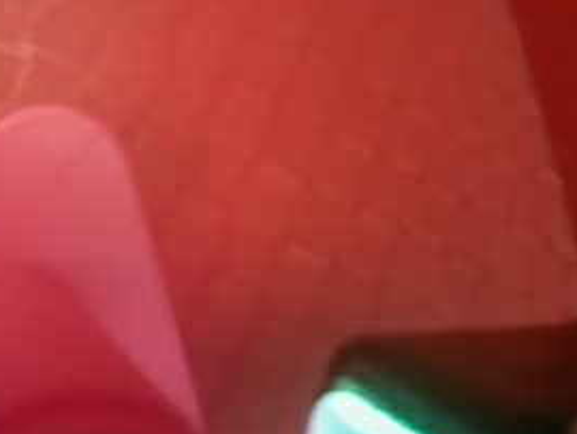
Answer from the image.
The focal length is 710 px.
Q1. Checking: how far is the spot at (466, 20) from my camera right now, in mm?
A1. Roughly 109 millimeters from the viewpoint.

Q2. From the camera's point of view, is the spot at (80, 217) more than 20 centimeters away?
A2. no

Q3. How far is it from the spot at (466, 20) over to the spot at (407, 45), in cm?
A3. About 1.1 centimeters, straight-line.

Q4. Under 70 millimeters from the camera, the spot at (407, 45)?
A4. no

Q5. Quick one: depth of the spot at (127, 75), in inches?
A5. Somewhere near 3.5 inches.

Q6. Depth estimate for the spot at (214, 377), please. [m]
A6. Around 0.096 meters.

